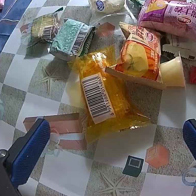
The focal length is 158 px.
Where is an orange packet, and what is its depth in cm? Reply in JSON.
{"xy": [141, 58], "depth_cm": 16.7}
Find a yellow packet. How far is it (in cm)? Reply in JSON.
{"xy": [105, 93], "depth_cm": 16.5}
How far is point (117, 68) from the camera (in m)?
0.17
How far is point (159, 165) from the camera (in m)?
0.16
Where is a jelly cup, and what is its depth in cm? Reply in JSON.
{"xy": [172, 71], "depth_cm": 17.2}
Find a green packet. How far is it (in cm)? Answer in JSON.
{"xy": [72, 38], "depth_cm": 21.6}
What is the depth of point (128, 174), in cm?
16.0
